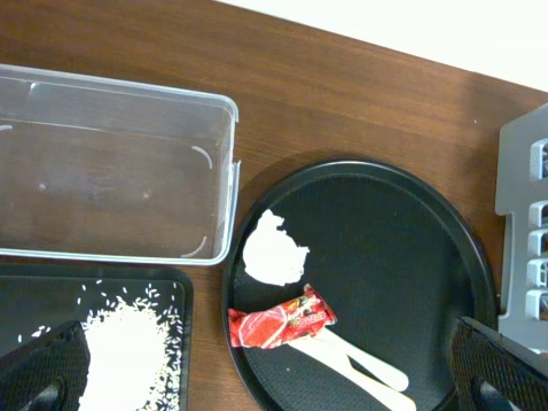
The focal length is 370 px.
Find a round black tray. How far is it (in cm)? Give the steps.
Location: (397, 269)
Edges: (344, 336), (406, 172)
Apparent size = √((406 − 344)² + (336 − 172)²) = 175 px
Actual size ≈ 24.0 cm
Distance = focal length × actual size / apparent size = 370 × 24.0 / 175 = 50.7 cm
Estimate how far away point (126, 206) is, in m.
0.452
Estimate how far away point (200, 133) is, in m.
0.475
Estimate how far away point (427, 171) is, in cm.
56.0
